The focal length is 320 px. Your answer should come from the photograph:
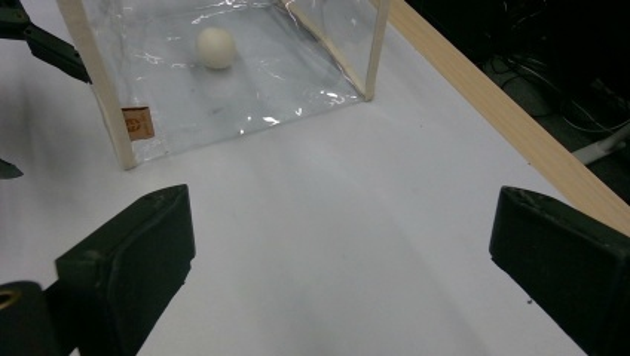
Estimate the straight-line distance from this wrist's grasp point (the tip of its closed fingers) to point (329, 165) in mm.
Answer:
182

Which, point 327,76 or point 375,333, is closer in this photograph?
point 375,333

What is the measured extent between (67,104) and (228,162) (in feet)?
0.51

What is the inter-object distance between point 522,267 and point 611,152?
65.67 inches

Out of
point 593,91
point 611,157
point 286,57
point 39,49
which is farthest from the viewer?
point 593,91

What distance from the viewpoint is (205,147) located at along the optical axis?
0.929 ft

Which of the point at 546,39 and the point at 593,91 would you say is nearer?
the point at 593,91

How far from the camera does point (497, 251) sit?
0.09 metres

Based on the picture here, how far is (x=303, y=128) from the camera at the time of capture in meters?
0.31

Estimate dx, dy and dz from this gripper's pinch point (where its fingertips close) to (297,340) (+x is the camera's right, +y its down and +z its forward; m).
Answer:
(-0.020, 0.100, 0.097)

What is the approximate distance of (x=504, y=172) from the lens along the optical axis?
0.32 m

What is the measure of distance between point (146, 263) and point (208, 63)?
30.3cm

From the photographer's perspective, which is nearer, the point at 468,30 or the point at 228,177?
the point at 228,177

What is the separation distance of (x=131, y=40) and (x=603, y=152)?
165.1 centimetres

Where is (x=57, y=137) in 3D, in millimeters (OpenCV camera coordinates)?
(-213, -33, 265)

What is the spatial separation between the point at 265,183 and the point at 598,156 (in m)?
1.54

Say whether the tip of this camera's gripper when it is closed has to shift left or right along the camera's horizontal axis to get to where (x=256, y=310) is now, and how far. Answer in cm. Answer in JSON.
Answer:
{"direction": "left", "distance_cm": 4.8}

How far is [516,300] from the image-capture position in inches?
9.78

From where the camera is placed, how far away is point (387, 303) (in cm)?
23.2

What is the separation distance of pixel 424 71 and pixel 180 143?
295mm

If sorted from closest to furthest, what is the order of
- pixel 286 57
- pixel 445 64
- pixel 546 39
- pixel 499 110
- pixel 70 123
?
pixel 70 123 < pixel 286 57 < pixel 499 110 < pixel 445 64 < pixel 546 39

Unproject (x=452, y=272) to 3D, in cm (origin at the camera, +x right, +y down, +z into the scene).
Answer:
(10.9, 7.5, 25.3)

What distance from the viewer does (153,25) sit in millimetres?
365

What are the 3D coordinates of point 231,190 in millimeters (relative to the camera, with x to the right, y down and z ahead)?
(-68, 11, 263)

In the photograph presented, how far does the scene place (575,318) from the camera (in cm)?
6.8

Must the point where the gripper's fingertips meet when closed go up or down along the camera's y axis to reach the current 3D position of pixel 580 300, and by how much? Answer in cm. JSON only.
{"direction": "down", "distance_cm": 1.9}

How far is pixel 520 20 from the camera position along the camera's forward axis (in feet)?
5.00
